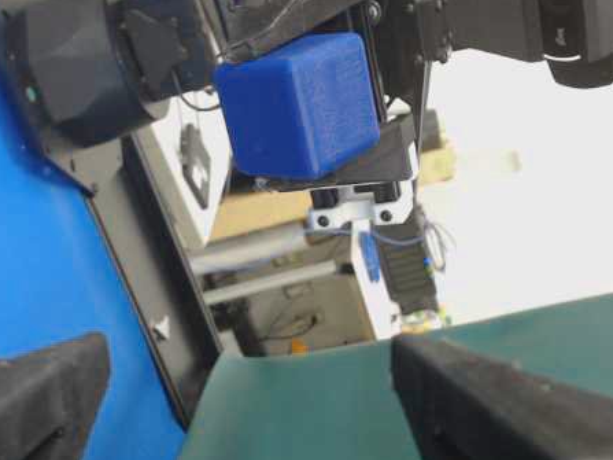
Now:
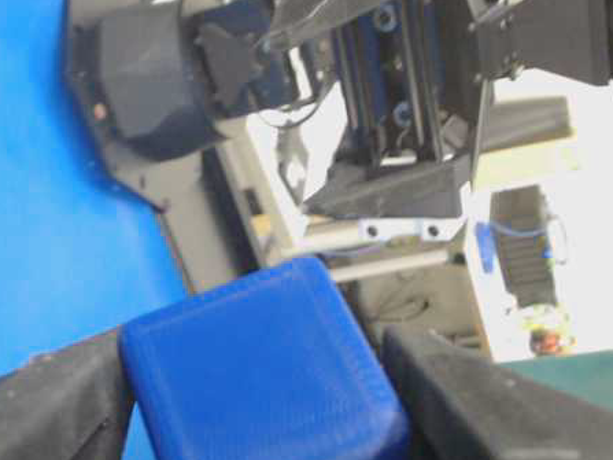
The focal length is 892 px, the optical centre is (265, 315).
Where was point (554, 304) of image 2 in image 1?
[435, 309]
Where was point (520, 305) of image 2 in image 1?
[404, 312]
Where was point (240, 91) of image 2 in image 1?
[166, 73]
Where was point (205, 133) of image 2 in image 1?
[136, 113]
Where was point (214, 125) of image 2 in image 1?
[143, 106]
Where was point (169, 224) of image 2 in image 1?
[98, 209]
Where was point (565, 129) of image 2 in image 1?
[436, 141]
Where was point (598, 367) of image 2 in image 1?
[506, 330]
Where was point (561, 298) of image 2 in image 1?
[441, 304]
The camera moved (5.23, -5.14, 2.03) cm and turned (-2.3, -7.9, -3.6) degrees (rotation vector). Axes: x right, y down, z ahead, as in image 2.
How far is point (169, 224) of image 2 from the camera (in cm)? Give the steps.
In image 1: (98, 209)
Lens distortion: small
Without the rotation = (98, 209) rotated by (2.3, 7.9, 3.6) degrees = (230, 168)
Disparity in x = 230 - 169 = 61 px
Pixels from centre = 230 - 265 = -35 px
Depth = (focal length * move right - pixels from centre * move ahead) / disparity = (892 * 5.23 - (-35) * 2.03) / 61 = (4665.16 - (-71.05)) / 61 = 4736.21 / 61 = 77.6 cm
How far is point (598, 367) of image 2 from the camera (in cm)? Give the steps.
In image 1: (506, 330)
Lens distortion: small
Without the rotation = (506, 330) rotated by (2.3, 7.9, 3.6) degrees = (643, 314)
Disparity in y = 314 - 367 = -53 px
Pixels from centre = 314 - 315 = -1 px
Depth = (focal length * move down - pixels from centre * move ahead) / disparity = (892 * (-5.14) - (-1) * 2.03) / (-53) = (-4584.88 - (-2.03)) / (-53) = -4582.85 / (-53) = 86.5 cm
